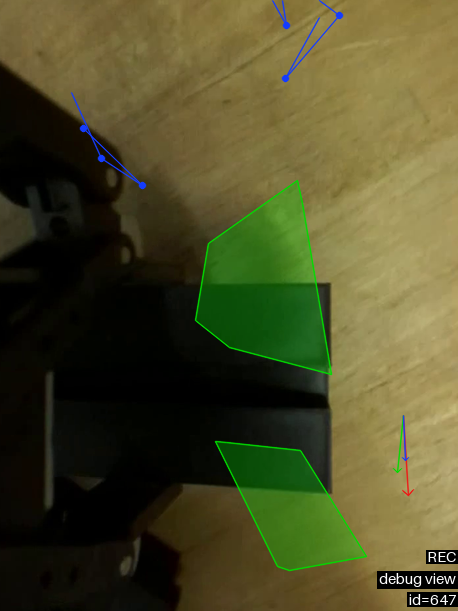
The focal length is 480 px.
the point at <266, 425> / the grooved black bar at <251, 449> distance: 0.9 cm.
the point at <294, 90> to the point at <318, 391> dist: 13.4 cm.
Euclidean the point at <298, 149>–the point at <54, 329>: 15.9 cm.
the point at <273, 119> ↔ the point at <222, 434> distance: 14.0 cm.
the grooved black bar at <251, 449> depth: 15.1 cm.
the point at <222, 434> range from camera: 15.3 cm.
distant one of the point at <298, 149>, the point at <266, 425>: The point at <298, 149>.
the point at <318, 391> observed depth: 15.6 cm.
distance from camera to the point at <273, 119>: 21.3 cm.
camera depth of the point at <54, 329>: 8.8 cm.
